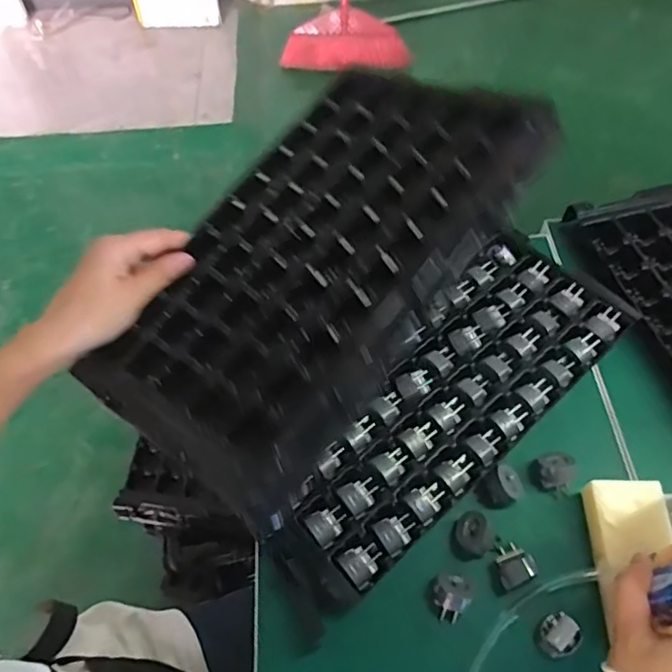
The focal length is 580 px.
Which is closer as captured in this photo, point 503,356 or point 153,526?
point 503,356

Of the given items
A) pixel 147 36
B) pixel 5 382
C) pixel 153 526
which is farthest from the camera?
pixel 147 36

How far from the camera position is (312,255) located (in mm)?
417

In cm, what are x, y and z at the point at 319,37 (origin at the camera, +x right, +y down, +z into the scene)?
(-6.2, -109.2, 212.2)

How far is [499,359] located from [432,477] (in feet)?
0.405

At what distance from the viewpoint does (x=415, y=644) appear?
0.405 meters

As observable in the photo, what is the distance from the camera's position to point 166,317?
1.409 feet

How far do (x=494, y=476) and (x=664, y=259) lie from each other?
0.941 feet

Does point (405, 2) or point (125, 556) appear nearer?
point (125, 556)

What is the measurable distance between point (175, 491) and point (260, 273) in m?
0.458

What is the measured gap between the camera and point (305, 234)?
1.408ft

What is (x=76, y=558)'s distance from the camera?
1.173m

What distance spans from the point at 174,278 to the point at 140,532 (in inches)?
37.47

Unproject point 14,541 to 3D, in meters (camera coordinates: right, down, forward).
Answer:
(-0.649, 0.415, 1.171)

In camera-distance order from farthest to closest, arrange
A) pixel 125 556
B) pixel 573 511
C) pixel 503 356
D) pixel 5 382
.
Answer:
pixel 125 556
pixel 503 356
pixel 573 511
pixel 5 382

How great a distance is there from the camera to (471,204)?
1.332ft

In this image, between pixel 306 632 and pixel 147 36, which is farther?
pixel 147 36

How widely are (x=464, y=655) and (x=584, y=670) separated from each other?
0.262 feet

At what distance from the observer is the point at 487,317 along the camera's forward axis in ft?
1.691

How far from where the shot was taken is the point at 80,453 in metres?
1.337

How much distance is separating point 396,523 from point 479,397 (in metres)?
0.128

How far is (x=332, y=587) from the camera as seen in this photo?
407 millimetres

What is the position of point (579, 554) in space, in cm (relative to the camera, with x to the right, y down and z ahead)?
(18.1, 16.2, 43.1)
